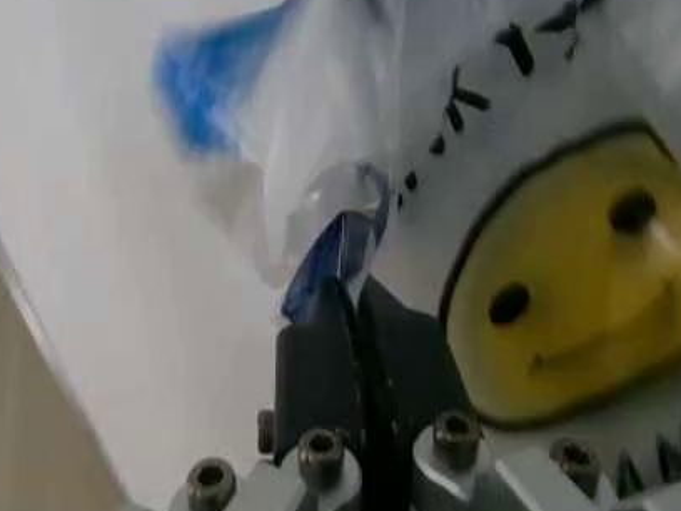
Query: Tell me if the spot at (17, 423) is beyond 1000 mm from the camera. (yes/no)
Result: yes
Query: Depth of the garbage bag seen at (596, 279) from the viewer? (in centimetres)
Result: 23.5 cm
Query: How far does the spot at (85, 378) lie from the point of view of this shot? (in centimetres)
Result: 71.8 cm
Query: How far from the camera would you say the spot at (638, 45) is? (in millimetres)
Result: 200 mm
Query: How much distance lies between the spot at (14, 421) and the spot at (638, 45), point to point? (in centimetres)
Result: 209.3 cm
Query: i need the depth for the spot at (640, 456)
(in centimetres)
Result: 24.4 cm
